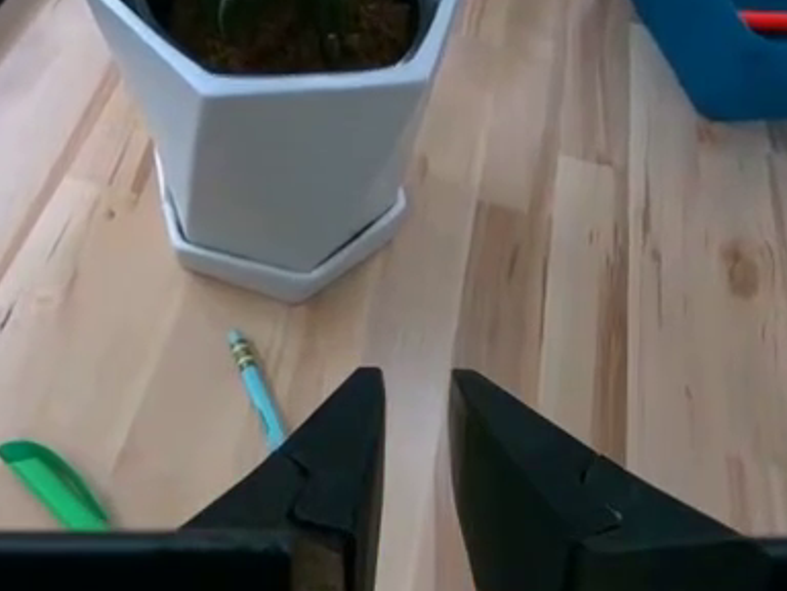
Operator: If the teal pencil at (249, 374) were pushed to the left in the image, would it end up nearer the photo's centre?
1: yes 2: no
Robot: 2
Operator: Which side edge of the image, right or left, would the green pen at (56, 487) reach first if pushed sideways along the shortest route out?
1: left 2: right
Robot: 1
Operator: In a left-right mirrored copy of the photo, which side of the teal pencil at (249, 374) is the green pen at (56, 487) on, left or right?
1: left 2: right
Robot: 2
